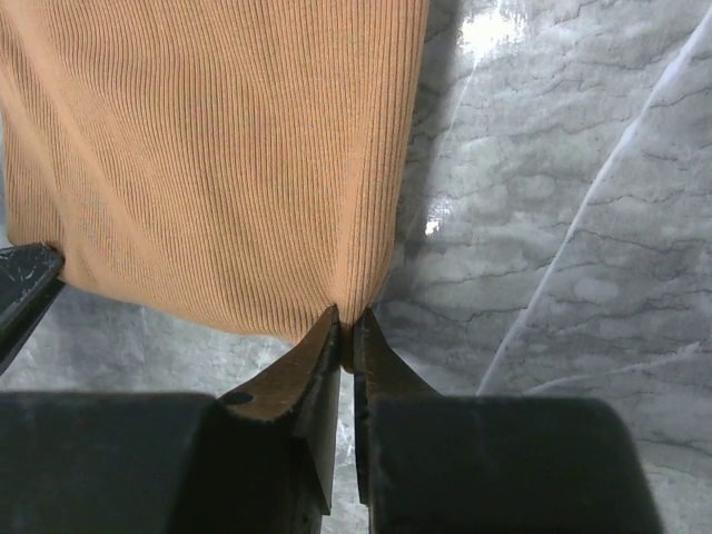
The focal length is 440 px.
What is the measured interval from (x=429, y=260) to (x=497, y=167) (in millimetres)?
34

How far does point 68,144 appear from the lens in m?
0.175

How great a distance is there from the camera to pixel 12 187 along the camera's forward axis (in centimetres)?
19.6

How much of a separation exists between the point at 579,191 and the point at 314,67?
7.8cm

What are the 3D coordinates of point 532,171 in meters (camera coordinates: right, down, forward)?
(0.043, -0.024, 0.111)

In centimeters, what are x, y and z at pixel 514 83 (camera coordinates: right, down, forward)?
(3.6, -4.4, 10.6)

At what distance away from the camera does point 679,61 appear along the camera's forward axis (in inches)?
3.56

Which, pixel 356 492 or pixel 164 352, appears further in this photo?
pixel 164 352

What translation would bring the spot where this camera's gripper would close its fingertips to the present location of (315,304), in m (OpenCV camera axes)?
(-0.012, -0.005, 0.001)

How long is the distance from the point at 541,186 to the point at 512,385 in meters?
0.062

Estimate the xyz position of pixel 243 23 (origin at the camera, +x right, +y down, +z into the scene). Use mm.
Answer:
(-35, -69, 125)

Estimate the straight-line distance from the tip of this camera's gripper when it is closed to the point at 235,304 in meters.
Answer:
0.044

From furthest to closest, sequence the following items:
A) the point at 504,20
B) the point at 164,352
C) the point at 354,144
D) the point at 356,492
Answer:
the point at 164,352 > the point at 356,492 > the point at 354,144 > the point at 504,20

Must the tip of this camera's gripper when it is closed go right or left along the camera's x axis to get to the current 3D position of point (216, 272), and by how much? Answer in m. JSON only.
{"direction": "left", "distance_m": 0.048}

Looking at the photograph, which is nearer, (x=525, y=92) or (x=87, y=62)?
(x=525, y=92)

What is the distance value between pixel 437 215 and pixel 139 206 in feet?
0.367

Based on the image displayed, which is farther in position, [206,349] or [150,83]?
[206,349]

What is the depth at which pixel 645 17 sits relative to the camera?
0.090m

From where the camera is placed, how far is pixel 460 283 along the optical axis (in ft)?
0.428

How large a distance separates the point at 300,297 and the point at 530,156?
86mm

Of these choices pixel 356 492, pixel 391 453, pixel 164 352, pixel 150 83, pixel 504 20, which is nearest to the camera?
pixel 391 453

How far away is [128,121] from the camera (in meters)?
0.152

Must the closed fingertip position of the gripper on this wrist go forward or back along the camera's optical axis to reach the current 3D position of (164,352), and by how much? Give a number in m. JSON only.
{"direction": "forward", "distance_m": 0.068}

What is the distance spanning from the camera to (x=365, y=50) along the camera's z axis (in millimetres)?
112

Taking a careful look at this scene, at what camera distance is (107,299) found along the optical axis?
225 mm

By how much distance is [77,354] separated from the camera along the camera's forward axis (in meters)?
0.262

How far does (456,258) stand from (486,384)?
0.140 ft
